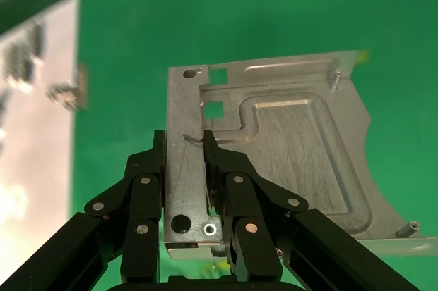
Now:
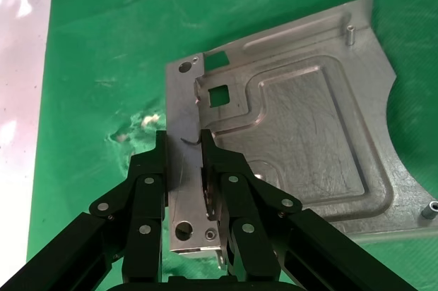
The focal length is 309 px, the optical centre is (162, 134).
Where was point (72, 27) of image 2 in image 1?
[95, 153]
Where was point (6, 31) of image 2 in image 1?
[29, 133]
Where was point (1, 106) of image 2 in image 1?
[26, 197]
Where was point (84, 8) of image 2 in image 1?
[103, 139]
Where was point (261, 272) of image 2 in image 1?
on the gripper
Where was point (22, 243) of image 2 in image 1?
out of view
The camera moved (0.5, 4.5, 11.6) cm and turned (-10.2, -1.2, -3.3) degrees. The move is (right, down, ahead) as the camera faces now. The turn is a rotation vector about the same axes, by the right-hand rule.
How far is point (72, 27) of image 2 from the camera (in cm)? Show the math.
Match in image 1: (95, 153)
Lens distortion: small
Corrected for the turn = (95, 153) rotated by (10.2, 1.2, 3.3) degrees = (102, 94)
Shift in y = 94 - 27 = 67 px
Pixels from centre = 94 - 134 = -40 px
Depth = (focal length × move down - pixels from centre × move ahead) / shift = (309 × 4.5 - (-40) × 11.6) / 67 = (1390.5 - (-464)) / 67 = 1854.5 / 67 = 27.7 cm
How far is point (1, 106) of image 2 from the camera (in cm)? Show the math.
Match in image 1: (26, 197)
Lens distortion: small
Corrected for the turn = (26, 197) rotated by (10.2, 1.2, 3.3) degrees = (34, 133)
Shift in x = 34 - 1 = 33 px
Pixels from centre = 34 - 162 = -128 px
Depth = (focal length × move right - pixels from centre × move ahead) / shift = (309 × 0.5 - (-128) × 11.6) / 33 = (154.5 - (-1484.8)) / 33 = 1639.3 / 33 = 49.7 cm
